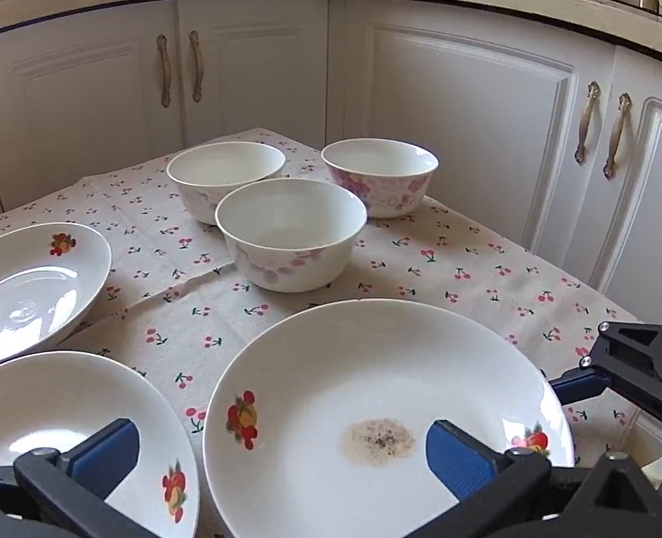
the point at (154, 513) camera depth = 17.3 centimetres
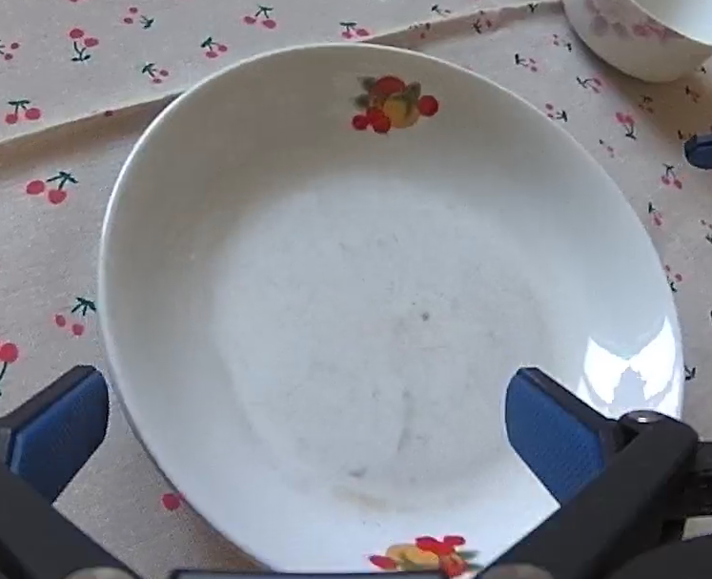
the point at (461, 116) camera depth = 25.0 centimetres
